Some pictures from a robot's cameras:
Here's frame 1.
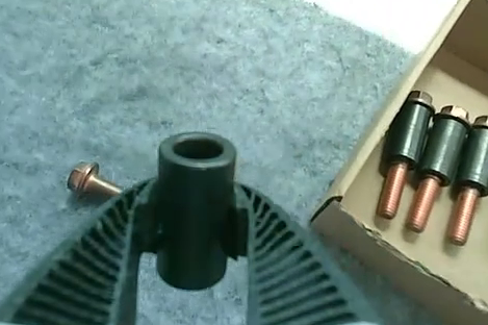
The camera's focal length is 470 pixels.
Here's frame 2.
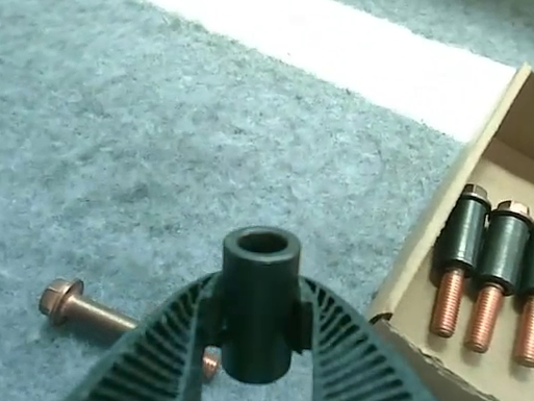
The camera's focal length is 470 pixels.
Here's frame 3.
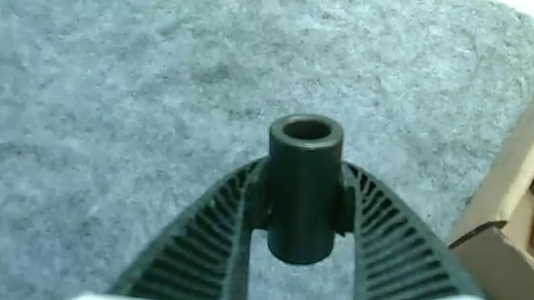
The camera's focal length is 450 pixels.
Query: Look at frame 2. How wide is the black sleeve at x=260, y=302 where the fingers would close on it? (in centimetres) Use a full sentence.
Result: The physical width of the black sleeve at x=260, y=302 comes out to 1.8 centimetres.
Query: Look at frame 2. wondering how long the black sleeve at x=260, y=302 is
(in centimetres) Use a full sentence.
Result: Measured end to end, the black sleeve at x=260, y=302 is approximately 3.8 centimetres.
